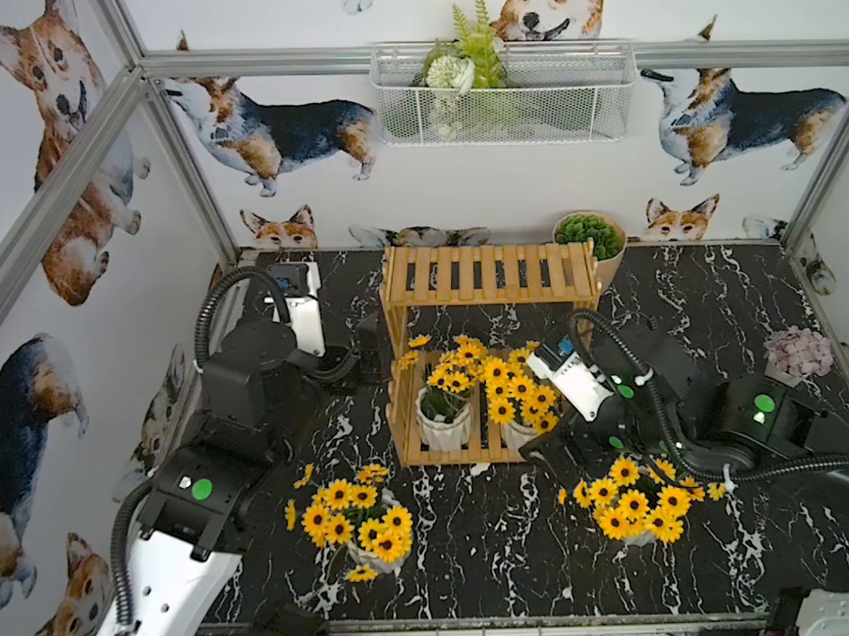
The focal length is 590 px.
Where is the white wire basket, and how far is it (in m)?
(586, 97), 0.870 m
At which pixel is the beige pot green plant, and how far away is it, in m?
(607, 237), 1.110 m
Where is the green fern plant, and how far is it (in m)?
(469, 60), 0.833 m
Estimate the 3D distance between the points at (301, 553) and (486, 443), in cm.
31.0
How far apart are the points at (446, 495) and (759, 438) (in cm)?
56.1
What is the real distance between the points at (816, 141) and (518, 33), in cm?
59.6
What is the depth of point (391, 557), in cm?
71.3
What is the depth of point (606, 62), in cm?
93.3
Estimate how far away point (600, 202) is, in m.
1.211
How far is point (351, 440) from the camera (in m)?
0.968
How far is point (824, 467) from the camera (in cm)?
44.4
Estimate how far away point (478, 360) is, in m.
0.849
